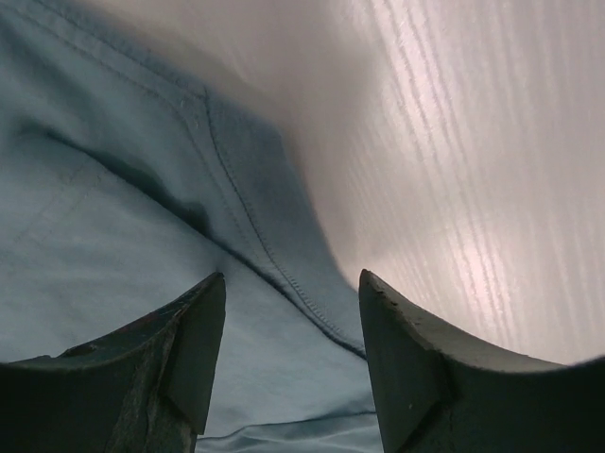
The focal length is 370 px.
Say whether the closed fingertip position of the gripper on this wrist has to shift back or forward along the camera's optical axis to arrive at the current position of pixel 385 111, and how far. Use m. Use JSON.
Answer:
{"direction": "back", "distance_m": 0.029}

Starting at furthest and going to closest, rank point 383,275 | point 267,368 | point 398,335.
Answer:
point 267,368, point 383,275, point 398,335

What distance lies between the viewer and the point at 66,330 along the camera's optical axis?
17.8 centimetres

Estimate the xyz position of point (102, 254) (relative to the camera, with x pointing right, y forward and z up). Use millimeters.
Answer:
(-82, 151, -10)

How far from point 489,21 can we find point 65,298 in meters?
0.20

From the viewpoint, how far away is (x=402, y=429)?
8.9 cm

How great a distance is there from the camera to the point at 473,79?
11.5 cm

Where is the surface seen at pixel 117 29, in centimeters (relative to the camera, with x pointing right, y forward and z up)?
(-5.3, 10.5, 5.8)

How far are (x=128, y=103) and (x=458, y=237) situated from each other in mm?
131

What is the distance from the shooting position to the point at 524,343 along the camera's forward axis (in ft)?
0.63

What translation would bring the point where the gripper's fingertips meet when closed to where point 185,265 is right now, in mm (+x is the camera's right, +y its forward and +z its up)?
(-44, 2, 5)

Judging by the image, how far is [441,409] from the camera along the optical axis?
6.6 cm

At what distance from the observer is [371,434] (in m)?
0.21

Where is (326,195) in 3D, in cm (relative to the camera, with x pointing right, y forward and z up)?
(0.9, 13.9, 1.3)

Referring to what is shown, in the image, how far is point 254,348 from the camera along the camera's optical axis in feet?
0.60

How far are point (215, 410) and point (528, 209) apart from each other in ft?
0.64

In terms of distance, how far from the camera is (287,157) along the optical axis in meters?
0.13

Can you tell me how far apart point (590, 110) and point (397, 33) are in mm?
72

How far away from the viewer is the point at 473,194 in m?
0.14

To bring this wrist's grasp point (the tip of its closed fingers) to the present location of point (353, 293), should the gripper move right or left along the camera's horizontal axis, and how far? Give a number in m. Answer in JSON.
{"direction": "right", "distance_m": 0.027}

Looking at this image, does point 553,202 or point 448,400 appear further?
point 553,202

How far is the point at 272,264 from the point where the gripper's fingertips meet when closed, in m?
0.01

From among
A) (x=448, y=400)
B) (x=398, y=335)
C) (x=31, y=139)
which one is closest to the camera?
(x=448, y=400)

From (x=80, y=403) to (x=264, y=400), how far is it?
176mm

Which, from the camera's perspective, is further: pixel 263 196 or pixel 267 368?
pixel 267 368

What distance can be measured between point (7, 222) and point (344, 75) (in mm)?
137

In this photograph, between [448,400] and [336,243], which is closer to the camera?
[448,400]
